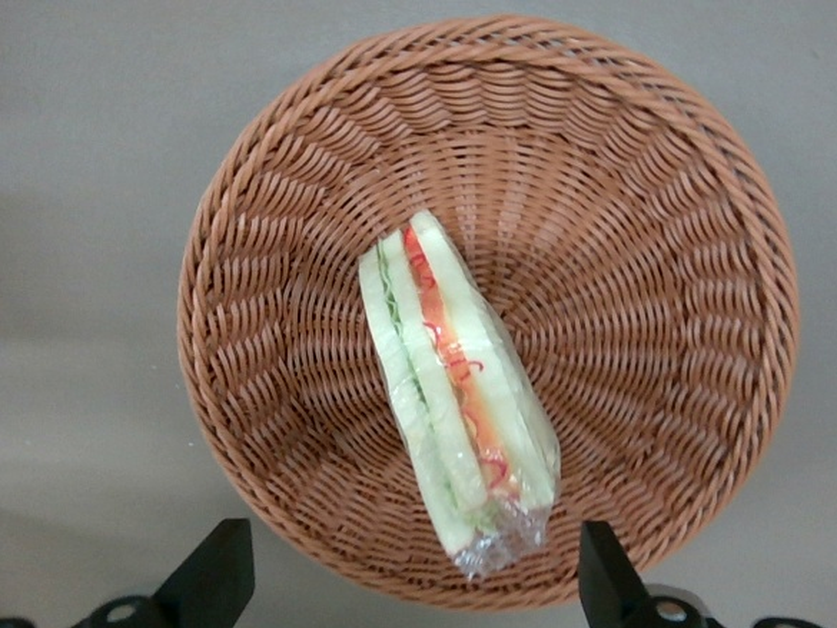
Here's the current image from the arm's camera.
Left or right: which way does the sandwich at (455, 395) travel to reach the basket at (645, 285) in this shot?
Right
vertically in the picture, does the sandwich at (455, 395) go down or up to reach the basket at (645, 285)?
Up
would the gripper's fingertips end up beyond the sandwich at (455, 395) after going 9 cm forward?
Yep
